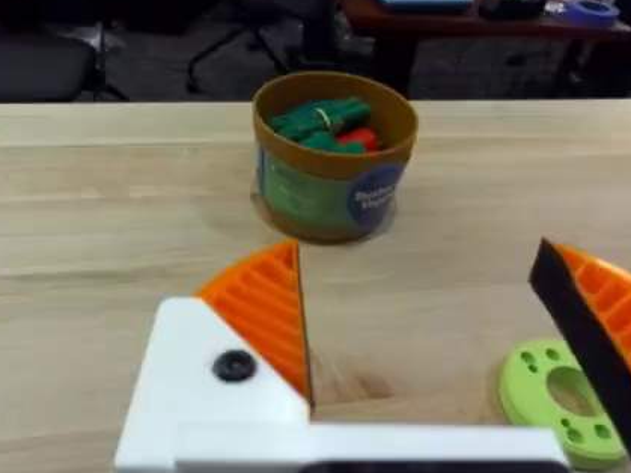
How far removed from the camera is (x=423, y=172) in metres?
0.499

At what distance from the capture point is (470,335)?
0.366 meters

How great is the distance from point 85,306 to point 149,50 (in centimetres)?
222.7

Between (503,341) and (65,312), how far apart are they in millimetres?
286

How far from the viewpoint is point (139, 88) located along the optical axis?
6.949 feet

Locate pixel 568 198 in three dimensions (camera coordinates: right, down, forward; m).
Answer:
(0.227, -0.035, 0.503)

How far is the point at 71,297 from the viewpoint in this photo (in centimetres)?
35.8

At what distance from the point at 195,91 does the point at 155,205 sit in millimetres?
1880

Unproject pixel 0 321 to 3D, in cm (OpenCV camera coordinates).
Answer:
(-19.8, 5.4, 33.8)

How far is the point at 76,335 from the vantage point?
339 mm

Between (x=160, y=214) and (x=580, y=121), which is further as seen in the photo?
(x=580, y=121)

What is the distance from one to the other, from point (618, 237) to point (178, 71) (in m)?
2.100

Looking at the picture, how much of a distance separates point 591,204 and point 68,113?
473mm

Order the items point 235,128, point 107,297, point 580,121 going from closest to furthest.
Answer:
point 107,297
point 235,128
point 580,121

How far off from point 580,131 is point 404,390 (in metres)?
0.411

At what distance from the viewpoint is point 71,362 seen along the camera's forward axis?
325mm

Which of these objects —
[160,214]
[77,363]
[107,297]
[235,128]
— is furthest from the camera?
[235,128]

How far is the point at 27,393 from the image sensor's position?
0.302 meters

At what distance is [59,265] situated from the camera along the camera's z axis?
376 millimetres

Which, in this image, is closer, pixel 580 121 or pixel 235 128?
pixel 235 128

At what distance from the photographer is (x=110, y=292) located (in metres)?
0.368

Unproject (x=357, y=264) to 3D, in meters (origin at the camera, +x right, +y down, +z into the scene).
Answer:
(0.030, 0.020, 0.400)

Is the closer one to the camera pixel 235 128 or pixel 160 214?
pixel 160 214
